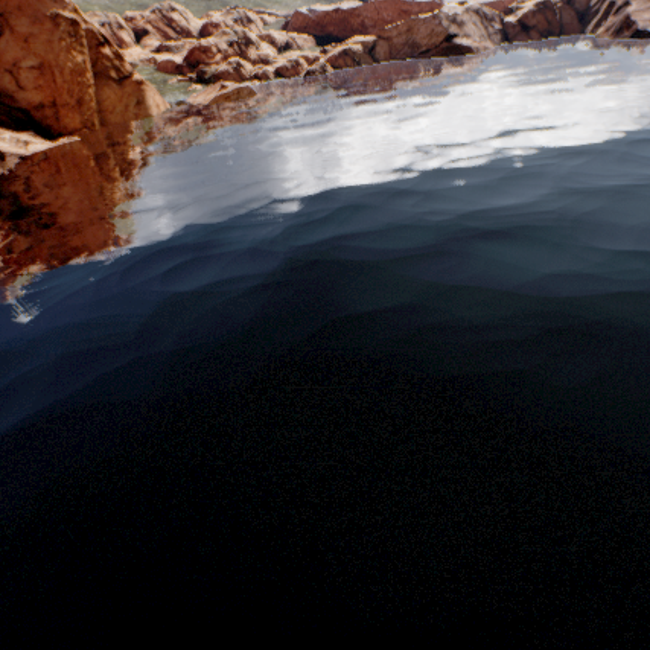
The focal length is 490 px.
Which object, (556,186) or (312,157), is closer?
(556,186)

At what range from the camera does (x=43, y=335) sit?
54.3ft

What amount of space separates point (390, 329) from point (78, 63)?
59.0 m

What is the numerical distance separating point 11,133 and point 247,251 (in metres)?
45.4

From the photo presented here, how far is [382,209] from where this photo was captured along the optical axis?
2423 cm

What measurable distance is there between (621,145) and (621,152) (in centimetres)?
174

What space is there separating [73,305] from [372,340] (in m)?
11.8

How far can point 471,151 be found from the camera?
106 ft

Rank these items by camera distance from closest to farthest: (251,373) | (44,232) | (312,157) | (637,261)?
(251,373)
(637,261)
(44,232)
(312,157)

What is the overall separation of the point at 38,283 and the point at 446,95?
157 feet

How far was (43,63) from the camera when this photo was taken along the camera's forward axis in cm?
5253

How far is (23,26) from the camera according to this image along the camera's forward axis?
169 ft

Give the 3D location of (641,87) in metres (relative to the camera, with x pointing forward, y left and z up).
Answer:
(45.37, -28.86, 21.77)

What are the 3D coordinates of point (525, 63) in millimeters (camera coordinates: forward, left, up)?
(71760, -29317, 38451)

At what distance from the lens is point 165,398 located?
13074 millimetres

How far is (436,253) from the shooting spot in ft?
63.5

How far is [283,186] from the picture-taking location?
29391mm

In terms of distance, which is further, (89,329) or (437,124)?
(437,124)

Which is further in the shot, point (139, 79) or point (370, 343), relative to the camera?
point (139, 79)

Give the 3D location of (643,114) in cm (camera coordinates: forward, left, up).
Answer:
(3606, -2300, 1528)

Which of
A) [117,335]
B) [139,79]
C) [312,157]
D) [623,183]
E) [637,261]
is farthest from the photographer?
[139,79]

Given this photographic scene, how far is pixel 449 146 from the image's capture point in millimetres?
33737

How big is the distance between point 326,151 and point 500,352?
88.2 feet
